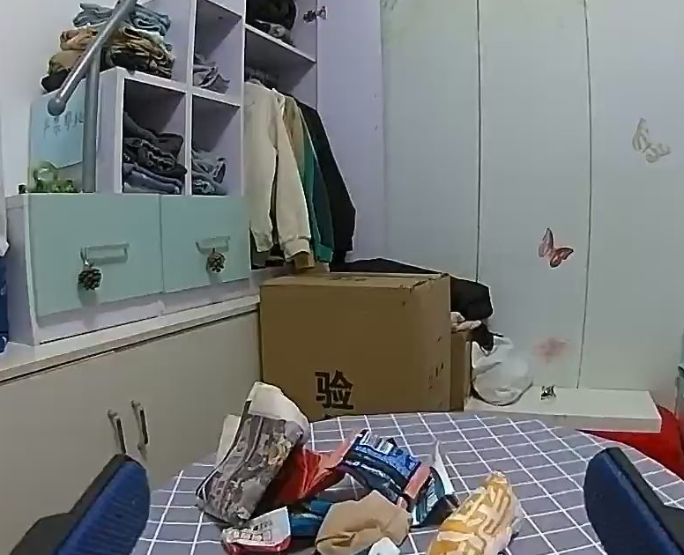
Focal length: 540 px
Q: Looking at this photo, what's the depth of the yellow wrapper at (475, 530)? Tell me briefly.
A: Looks like 38 cm.
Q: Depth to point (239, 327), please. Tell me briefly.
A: I'd say 140 cm.
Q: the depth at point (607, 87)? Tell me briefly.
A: Somewhere near 165 cm.
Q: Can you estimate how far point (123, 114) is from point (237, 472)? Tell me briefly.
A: Roughly 97 cm in a straight line.
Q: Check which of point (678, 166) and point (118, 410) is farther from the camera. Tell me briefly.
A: The more distant is point (678, 166).
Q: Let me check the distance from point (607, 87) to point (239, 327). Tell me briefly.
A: Around 145 cm.
